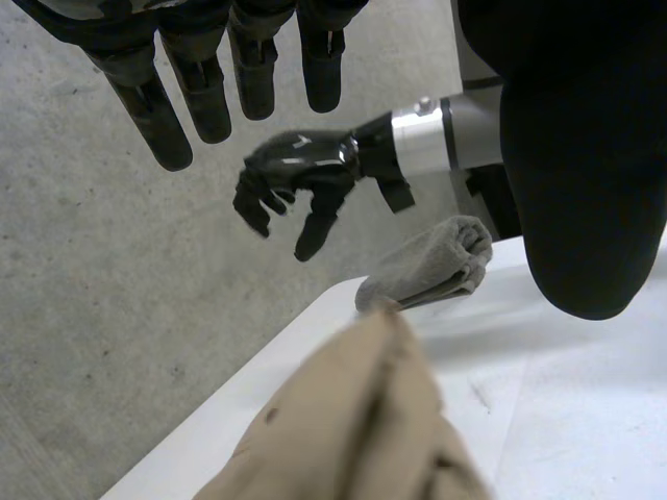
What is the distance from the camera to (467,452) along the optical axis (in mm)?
343

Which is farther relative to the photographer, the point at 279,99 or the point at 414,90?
the point at 414,90

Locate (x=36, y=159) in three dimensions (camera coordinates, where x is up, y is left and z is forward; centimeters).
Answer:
(14.2, 44.9, 61.2)

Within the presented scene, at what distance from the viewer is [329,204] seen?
37.7 centimetres

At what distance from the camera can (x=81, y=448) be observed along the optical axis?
575 mm

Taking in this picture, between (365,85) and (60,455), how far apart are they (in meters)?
1.250

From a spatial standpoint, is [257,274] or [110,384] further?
[257,274]

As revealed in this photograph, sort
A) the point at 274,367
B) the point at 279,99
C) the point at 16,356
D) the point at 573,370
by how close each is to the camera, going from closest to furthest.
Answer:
the point at 573,370, the point at 16,356, the point at 274,367, the point at 279,99

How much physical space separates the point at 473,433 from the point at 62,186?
0.663 metres

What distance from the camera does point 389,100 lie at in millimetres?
1457

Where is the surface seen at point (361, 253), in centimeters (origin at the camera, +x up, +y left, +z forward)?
(0.0, -7.4, 114.9)

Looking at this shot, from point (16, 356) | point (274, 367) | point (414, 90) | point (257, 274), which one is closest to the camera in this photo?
point (16, 356)

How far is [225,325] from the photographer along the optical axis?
0.787m

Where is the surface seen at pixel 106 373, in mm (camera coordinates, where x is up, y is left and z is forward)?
(-183, 347, 619)

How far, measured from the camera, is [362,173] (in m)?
0.377

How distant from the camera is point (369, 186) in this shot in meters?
1.249

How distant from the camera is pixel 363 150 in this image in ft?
1.210

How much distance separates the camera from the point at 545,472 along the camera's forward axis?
294 millimetres

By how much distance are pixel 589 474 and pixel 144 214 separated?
70.7 cm

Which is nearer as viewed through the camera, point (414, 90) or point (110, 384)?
point (110, 384)

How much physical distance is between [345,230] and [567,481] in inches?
34.68

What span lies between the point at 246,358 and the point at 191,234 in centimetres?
26.4

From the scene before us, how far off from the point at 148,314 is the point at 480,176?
1625mm
